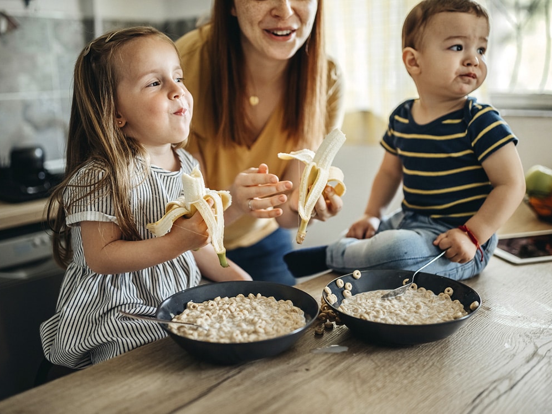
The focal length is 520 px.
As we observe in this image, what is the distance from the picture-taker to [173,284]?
3.79 feet

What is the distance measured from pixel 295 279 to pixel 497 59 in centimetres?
134

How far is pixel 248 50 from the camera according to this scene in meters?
1.57

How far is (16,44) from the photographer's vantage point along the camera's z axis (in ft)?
8.05

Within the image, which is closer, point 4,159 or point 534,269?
point 534,269

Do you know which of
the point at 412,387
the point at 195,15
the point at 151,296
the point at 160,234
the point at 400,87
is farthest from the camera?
the point at 195,15

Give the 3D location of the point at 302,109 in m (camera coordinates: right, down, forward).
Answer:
(0.08, -0.29, 1.57)

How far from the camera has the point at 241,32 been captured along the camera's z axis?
5.11 ft

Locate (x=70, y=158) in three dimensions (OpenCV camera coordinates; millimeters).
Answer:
(-442, -104, 1129)

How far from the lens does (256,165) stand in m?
1.72

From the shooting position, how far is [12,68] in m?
2.46

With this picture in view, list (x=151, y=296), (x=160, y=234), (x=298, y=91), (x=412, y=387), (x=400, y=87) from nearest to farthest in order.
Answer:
(x=412, y=387)
(x=160, y=234)
(x=151, y=296)
(x=298, y=91)
(x=400, y=87)

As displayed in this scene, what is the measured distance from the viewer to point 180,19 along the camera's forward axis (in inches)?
119

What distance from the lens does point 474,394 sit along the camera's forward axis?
75 centimetres

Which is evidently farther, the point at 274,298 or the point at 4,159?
the point at 4,159

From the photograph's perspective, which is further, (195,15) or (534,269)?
(195,15)

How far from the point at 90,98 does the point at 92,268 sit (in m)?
0.34

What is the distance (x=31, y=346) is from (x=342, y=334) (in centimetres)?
145

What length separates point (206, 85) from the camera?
1.58m

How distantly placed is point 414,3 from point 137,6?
62.5 inches

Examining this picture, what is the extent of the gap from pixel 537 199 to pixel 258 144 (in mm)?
924

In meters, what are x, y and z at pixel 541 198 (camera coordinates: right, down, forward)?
(0.86, -0.03, 1.67)

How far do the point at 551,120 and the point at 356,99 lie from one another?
0.87 meters
